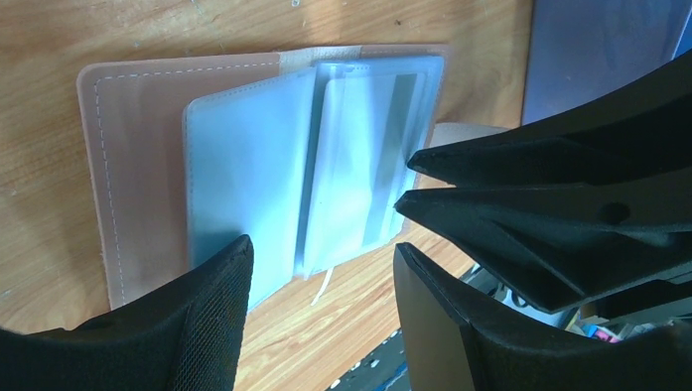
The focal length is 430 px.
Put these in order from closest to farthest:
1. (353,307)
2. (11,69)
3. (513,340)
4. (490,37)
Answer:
(513,340) → (11,69) → (490,37) → (353,307)

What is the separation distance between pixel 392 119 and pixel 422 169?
3.3 centimetres

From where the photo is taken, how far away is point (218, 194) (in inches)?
5.50

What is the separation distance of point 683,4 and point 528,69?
0.087 meters

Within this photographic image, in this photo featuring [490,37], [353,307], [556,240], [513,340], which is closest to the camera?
[513,340]

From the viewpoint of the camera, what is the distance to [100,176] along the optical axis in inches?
4.80

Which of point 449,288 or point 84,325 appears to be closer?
point 84,325

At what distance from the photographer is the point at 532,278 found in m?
0.186

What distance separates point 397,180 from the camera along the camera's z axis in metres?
0.204

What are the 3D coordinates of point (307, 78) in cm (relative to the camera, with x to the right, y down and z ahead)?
(-1.4, -4.1, 14.8)

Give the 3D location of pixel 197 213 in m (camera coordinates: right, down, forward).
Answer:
(-0.048, 0.006, 0.136)

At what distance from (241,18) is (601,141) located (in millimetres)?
138

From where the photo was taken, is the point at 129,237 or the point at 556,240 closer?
the point at 129,237

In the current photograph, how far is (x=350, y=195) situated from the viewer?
187mm

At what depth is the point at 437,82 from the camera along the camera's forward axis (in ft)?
0.663

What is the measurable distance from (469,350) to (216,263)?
0.070 metres

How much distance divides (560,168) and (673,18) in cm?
8.5

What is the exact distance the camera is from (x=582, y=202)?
14.9cm

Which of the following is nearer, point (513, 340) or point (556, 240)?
point (513, 340)

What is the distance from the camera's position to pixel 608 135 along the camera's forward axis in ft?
0.535

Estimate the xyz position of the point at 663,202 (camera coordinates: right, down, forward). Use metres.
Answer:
(0.095, 0.002, 0.132)

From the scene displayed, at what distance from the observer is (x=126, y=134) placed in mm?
120

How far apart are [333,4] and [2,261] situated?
0.130 metres
